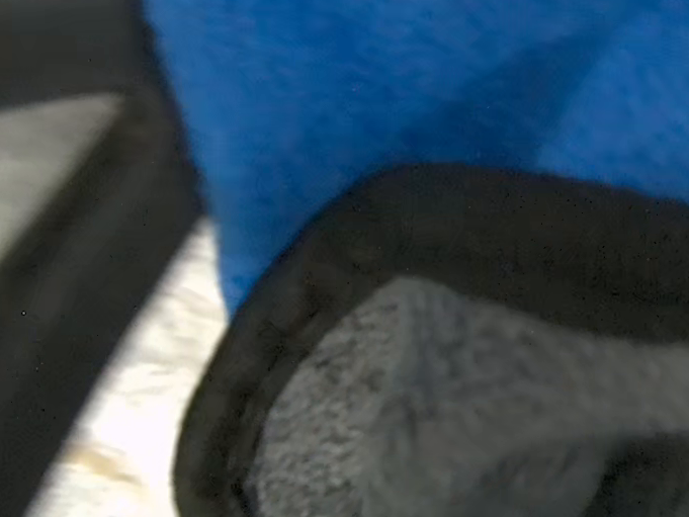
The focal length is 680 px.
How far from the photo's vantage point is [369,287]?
0.089 metres

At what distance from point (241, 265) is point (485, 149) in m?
0.039

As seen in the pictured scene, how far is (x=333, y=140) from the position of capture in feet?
0.299

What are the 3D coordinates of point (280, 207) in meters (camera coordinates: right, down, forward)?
(-0.007, -0.007, 0.097)

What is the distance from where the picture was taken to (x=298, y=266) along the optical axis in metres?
0.091

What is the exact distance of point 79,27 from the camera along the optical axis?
3.79 inches

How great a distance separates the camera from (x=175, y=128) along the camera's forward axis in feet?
0.331

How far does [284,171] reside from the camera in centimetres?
9.5

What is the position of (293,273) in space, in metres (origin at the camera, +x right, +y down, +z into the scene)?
(-0.005, 0.002, 0.092)

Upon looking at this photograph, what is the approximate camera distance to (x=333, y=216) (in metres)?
0.089

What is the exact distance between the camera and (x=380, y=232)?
0.282 feet

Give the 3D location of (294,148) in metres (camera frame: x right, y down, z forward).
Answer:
(-0.005, -0.014, 0.094)

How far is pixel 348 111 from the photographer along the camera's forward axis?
8.9 centimetres
